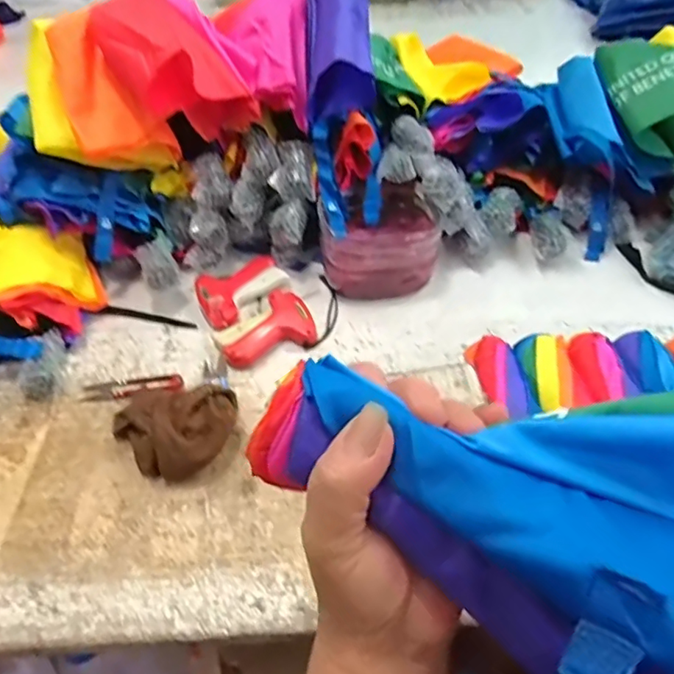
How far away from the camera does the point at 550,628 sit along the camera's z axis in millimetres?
182

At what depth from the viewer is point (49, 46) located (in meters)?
0.663

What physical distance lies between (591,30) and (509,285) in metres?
1.284

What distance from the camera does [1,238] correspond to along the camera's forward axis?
709 mm

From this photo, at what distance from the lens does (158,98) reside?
26.27 inches

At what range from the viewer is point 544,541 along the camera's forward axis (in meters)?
0.186

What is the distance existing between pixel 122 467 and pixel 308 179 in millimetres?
431

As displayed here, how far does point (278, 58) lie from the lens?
69.2 centimetres

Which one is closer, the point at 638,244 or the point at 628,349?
the point at 628,349

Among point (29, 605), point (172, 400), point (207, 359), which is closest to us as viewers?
point (29, 605)

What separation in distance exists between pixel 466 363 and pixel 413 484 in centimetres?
40.7

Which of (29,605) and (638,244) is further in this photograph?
(638,244)

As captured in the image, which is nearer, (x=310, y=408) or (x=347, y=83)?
(x=310, y=408)

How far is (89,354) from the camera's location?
2.278 ft

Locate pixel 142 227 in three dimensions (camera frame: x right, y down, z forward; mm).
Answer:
(-265, -149, 739)

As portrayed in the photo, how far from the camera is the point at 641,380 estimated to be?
556mm

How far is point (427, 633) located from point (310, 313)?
508 millimetres

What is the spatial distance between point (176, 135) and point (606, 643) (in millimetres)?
725

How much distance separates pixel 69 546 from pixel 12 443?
16.1 centimetres

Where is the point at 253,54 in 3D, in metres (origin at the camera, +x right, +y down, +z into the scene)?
(-0.108, -0.366, 0.703)

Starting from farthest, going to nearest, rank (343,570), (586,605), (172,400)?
(172,400)
(343,570)
(586,605)

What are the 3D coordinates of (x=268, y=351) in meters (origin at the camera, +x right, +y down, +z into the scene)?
(-0.085, 0.018, 0.672)

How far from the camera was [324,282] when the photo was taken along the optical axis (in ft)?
2.512
